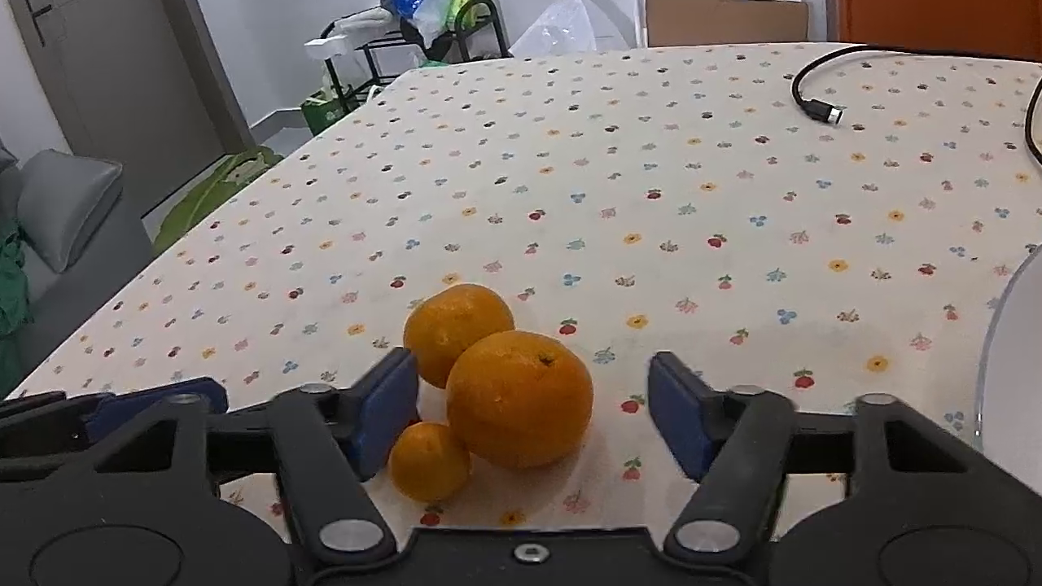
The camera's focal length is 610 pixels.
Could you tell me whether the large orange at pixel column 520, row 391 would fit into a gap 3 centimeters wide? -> no
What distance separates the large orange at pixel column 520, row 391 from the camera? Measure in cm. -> Roughly 16.0 centimeters from the viewpoint.
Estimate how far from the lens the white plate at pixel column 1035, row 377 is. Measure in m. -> 0.122 meters from the camera.
